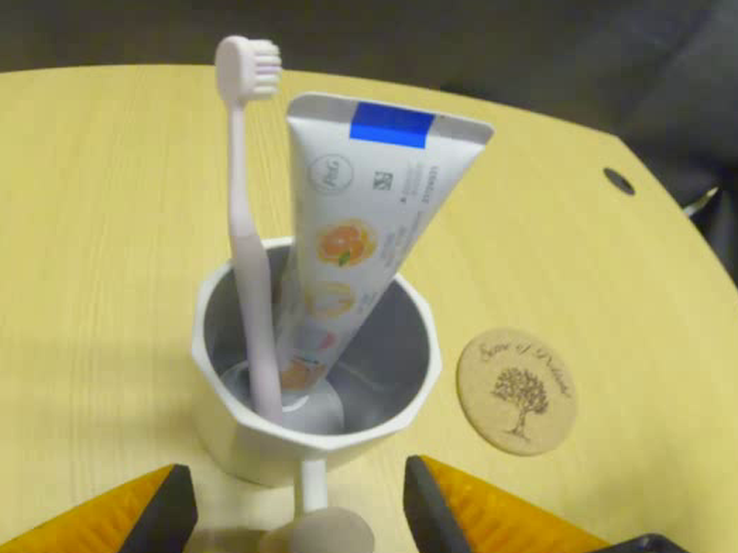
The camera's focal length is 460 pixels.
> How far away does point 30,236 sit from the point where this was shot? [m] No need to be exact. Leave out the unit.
0.24
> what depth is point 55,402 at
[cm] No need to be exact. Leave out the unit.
19
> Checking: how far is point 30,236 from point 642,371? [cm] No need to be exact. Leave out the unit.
51
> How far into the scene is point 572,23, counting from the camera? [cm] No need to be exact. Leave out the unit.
47
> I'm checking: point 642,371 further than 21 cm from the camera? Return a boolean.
true
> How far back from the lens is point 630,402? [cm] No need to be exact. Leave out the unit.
33
